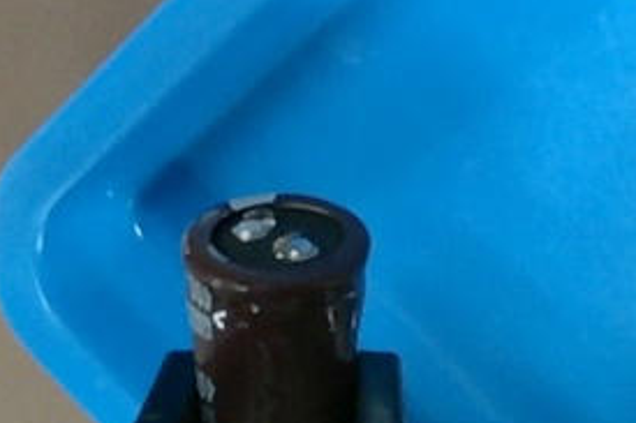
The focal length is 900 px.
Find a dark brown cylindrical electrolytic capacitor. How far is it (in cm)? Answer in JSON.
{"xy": [276, 391], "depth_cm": 13.5}
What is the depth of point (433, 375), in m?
0.21
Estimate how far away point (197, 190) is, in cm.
20.9
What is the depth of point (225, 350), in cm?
13.5
